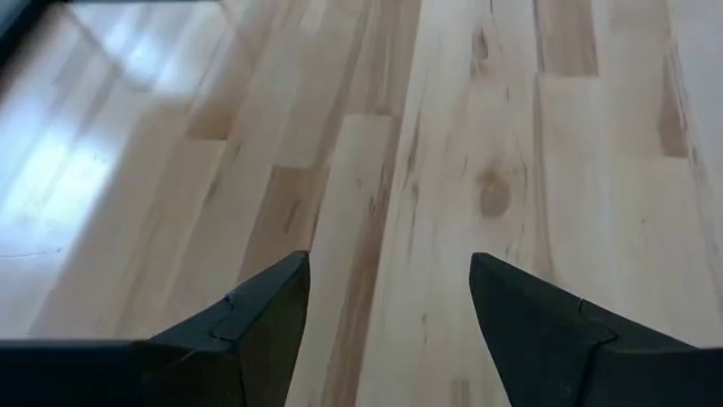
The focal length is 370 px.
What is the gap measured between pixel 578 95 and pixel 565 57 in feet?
0.118

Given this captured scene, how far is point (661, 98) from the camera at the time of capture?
0.773 feet

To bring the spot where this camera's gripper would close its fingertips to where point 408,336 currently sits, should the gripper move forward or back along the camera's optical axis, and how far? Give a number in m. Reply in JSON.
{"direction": "forward", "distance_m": 0.089}

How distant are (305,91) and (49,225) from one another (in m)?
0.216

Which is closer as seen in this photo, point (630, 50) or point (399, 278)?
point (399, 278)

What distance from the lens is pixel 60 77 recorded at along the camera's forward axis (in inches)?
13.48

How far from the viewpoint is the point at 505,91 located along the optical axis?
25.8cm

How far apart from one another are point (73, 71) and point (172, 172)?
181 millimetres

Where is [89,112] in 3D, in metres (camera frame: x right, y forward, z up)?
(-0.238, 0.315, 0.082)

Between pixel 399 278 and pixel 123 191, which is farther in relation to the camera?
pixel 123 191

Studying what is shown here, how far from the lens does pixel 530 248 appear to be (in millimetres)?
208

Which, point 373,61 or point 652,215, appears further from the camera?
point 373,61

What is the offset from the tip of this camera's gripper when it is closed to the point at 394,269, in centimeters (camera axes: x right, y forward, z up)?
(0.8, 10.6, -1.8)

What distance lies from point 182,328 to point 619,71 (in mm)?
302

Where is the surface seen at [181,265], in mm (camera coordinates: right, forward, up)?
(-119, 238, -38)

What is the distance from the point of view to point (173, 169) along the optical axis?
0.896 feet

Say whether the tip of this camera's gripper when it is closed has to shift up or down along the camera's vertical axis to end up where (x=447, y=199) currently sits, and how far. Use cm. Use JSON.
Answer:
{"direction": "up", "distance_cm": 2.4}

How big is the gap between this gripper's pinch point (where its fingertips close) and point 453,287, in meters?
0.107

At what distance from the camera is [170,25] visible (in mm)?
352

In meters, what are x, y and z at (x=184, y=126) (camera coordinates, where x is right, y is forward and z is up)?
(-0.143, 0.291, 0.064)

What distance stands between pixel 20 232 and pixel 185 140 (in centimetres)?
13.7

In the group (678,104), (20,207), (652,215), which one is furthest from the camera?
(20,207)

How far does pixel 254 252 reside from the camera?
0.767ft

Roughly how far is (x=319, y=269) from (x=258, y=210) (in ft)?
0.201

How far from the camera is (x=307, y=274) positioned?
0.100 meters

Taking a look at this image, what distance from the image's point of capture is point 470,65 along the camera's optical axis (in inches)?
10.74

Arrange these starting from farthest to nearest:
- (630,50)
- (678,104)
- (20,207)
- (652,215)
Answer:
(20,207), (630,50), (678,104), (652,215)
